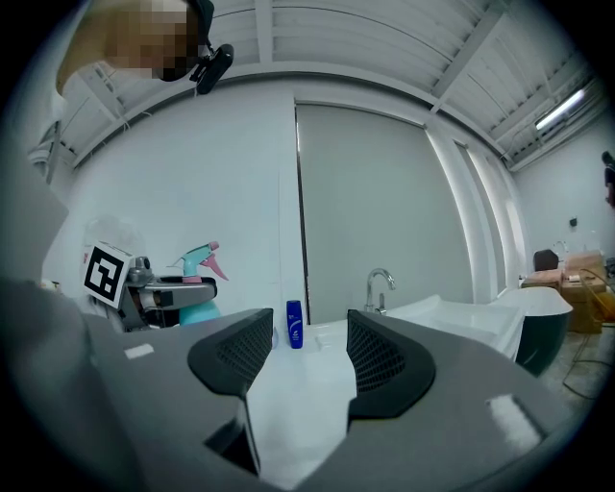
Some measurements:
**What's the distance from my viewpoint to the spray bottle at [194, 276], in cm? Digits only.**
19.2

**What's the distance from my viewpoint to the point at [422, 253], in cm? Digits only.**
85.9

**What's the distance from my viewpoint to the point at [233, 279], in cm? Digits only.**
56.4

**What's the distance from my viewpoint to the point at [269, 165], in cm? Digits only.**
69.2

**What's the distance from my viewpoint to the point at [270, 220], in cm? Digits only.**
63.1

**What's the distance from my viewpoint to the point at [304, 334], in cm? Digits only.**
52.3

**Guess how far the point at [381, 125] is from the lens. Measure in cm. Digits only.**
111.2

